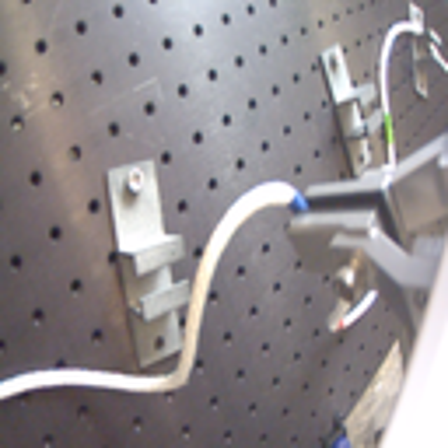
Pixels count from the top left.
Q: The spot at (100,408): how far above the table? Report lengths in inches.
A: 0.0 inches.
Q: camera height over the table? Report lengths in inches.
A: 7.8 inches.
